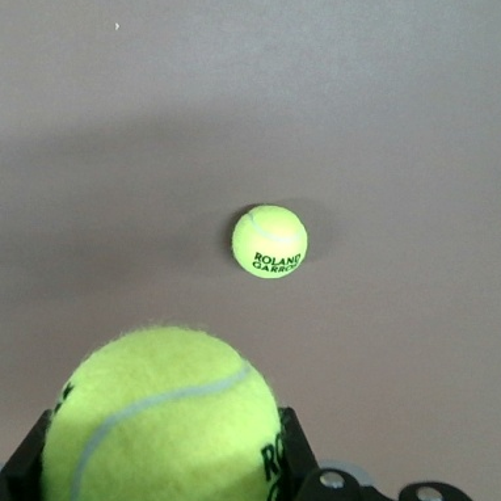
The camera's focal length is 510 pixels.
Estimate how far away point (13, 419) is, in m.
0.568
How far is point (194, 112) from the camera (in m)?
0.464
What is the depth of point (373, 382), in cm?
54.6
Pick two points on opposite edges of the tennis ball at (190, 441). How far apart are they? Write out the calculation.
True size ≈ 6.0 cm
Opposite edges: (45, 441), (281, 441)
Size in the image = 281 − 45 = 236 px
